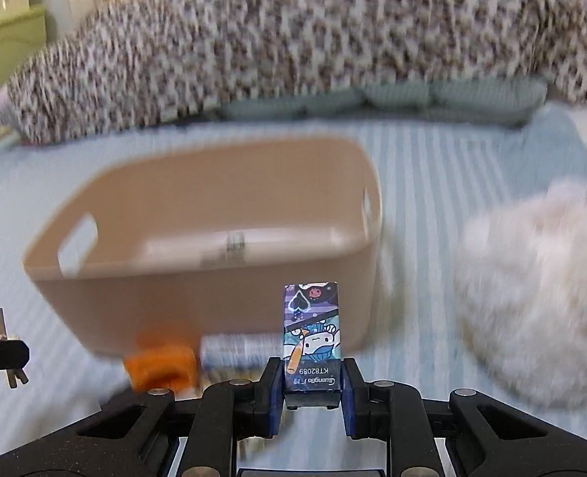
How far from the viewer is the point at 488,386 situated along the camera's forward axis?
0.792 ft

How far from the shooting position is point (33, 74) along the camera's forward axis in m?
0.761

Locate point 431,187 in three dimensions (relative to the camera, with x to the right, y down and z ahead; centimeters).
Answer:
(18.4, -7.1, 47.5)

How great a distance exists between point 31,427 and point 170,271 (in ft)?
0.721

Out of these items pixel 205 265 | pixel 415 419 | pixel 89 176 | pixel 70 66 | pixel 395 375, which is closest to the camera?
pixel 415 419

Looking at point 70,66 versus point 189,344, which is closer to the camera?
point 189,344

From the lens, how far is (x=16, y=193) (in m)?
0.633

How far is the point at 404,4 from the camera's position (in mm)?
542

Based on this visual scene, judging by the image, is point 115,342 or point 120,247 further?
point 120,247

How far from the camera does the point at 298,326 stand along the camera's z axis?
0.427 ft

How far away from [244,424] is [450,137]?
2.077 ft

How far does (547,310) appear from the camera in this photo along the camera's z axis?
20.0 centimetres

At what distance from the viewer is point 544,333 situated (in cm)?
19.8

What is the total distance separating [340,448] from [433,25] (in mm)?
652

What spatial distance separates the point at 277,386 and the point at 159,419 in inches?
1.54

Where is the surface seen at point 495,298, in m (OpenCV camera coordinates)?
(0.131, 0.036, 0.214)

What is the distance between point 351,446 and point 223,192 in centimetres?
29.2

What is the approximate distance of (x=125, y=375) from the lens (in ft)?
0.943

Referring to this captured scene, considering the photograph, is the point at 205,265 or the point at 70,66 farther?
the point at 70,66

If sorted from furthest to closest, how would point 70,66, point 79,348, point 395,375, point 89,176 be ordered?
point 70,66
point 89,176
point 79,348
point 395,375

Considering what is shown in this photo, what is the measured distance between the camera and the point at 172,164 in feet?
1.292

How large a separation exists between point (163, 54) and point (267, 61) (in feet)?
0.720

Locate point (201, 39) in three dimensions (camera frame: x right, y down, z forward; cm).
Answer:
(-17.9, -39.1, 63.5)
